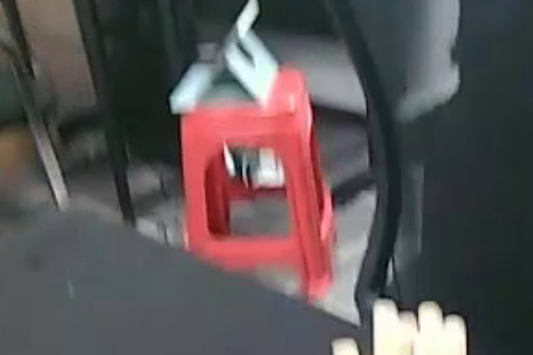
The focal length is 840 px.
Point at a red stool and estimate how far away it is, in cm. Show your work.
Position in the image: (278, 124)
Endpoints: (185, 189), (322, 182)
Span in pixels = sqrt((322 - 185)**2 + (189 - 182)**2) = 137 px
True span ~ 23.6 cm
Depth = focal length * true span / span in pixels = 840 * 23.6 / 137 = 144.7 cm
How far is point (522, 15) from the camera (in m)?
0.61
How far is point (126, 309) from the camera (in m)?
0.52
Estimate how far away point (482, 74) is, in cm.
65.8
